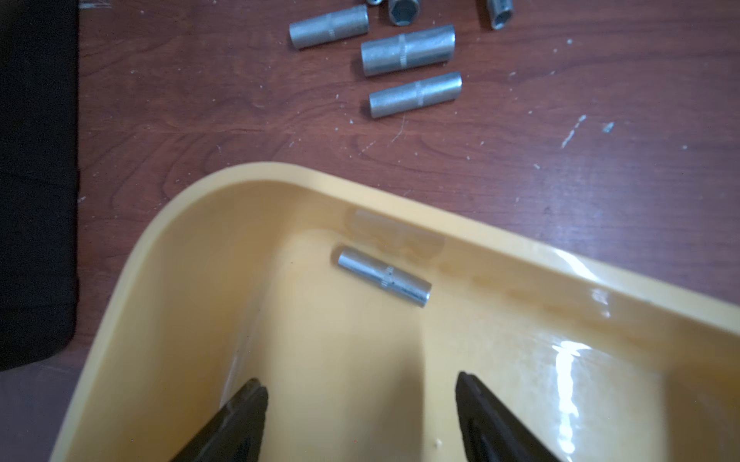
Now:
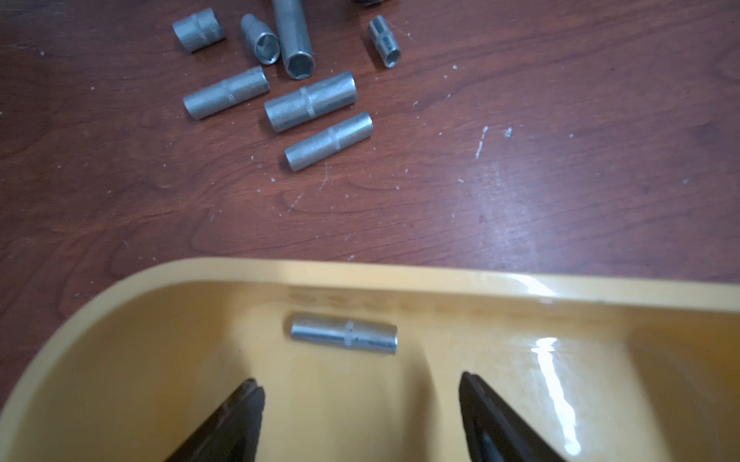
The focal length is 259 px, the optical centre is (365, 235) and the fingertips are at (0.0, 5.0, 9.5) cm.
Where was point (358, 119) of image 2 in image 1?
[448, 79]
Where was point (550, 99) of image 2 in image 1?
[674, 100]
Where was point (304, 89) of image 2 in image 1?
[402, 36]
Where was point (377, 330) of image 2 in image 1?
[413, 281]
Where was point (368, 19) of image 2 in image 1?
out of view
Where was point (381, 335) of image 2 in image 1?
[415, 286]
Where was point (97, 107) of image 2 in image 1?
[215, 20]
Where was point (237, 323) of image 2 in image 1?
[295, 239]
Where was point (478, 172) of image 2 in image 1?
[558, 162]
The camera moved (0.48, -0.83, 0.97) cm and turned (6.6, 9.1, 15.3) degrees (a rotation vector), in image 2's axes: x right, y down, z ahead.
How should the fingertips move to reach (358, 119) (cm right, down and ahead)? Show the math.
Match in image 1: (448, 79)
Lens distortion: small
With the camera's turn undone = (448, 79) rotated by (-6.6, -9.1, -15.3) degrees = (365, 111)
Parallax in y = 111 - 119 = -8 px, too small to triangulate
Depth ≈ 13.6 cm
Right of the camera ≈ -0.4 cm
Down from the camera ≈ -5.7 cm
Offset = (right, down, depth) - fingertips = (-0.4, -5.7, 13.6) - (0.0, 5.0, 9.5) = (-0.4, -10.7, 4.1) cm
Between the fingers? no
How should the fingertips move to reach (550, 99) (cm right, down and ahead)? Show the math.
Match in image 1: (674, 100)
Lens distortion: small
With the camera's turn undone = (674, 100) rotated by (-6.6, -9.1, -15.3) degrees = (544, 95)
Parallax in x = 544 - 550 = -6 px, too small to triangulate
Depth ≈ 13.7 cm
Right of the camera ≈ 9.8 cm
Down from the camera ≈ -6.7 cm
Offset = (right, down, depth) - fingertips = (9.8, -6.7, 13.7) - (0.0, 5.0, 9.5) = (9.8, -11.7, 4.2) cm
Between the fingers? no
